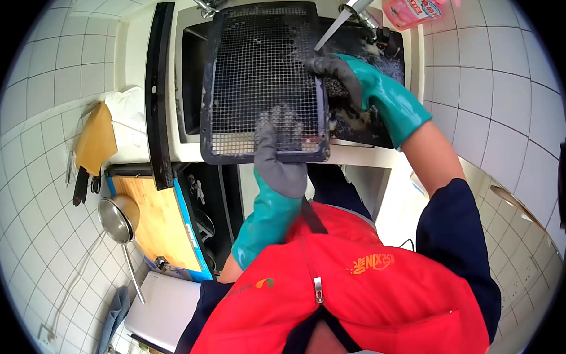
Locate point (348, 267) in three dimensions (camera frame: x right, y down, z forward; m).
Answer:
(0.087, 0.118, 0.220)

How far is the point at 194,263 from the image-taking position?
2.232 ft

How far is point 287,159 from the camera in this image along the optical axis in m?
0.37

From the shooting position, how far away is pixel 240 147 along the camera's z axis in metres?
0.37

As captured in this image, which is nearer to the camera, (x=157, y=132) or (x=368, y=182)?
(x=157, y=132)

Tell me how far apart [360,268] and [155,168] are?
0.56 metres

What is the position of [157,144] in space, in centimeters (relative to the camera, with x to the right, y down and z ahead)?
(-36.0, -9.8, 46.0)

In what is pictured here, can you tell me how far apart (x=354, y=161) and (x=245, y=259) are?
40.7 centimetres

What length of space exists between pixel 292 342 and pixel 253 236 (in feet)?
0.74

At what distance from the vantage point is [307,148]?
0.37m

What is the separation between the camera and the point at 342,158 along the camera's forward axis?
1.786 feet

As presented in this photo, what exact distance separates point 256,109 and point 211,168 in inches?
25.07

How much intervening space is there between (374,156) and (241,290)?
1.645 ft

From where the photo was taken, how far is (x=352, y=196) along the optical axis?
2.317 feet

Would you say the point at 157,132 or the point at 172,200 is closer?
the point at 157,132

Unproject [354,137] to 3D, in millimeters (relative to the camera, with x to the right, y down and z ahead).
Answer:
(179, -100, 445)

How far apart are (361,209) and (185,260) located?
0.73 metres

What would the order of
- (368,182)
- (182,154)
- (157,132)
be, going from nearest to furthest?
(157,132) < (182,154) < (368,182)

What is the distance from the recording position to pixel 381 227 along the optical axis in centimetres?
66.7

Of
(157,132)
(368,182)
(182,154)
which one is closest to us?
(157,132)

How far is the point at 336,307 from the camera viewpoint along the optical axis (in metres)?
0.16

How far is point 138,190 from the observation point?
537 mm
